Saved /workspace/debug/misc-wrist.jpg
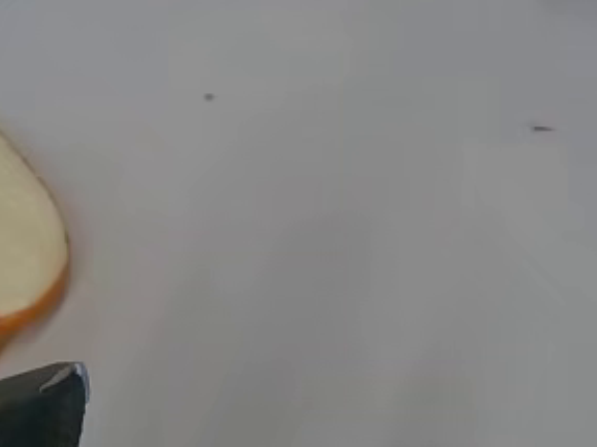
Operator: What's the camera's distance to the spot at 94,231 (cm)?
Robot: Approx. 26.7cm
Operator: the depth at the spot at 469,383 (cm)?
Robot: Approx. 23.5cm
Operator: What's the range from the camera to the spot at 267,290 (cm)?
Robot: Approx. 25.3cm
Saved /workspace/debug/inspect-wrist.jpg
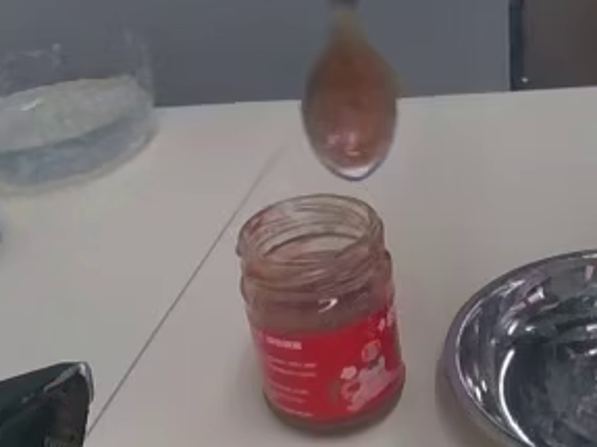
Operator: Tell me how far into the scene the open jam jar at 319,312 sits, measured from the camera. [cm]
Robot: Approx. 28.2cm
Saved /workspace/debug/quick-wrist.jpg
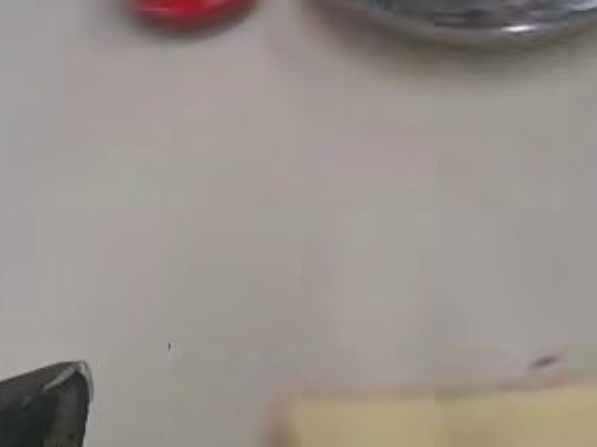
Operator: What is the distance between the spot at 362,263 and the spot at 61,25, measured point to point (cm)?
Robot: Approx. 18.7cm
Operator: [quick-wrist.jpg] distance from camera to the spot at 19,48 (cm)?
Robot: Approx. 34.4cm
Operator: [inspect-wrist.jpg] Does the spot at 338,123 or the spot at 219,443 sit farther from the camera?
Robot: The spot at 219,443
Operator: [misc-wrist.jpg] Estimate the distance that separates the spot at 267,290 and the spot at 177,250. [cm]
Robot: Approx. 3.3cm
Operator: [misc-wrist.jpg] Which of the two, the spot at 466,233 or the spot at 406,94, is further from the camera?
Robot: The spot at 406,94
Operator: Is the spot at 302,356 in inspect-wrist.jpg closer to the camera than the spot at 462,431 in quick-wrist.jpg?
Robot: No
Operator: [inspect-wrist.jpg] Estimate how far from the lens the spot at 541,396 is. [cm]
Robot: Approx. 30.7cm
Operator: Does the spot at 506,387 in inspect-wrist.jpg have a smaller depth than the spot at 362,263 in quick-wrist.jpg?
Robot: No
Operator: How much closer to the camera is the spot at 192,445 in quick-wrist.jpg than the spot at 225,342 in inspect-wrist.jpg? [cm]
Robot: 17.1cm
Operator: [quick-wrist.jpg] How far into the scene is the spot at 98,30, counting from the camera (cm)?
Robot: Approx. 34.7cm
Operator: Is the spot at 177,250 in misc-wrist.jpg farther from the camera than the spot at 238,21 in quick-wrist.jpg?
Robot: No
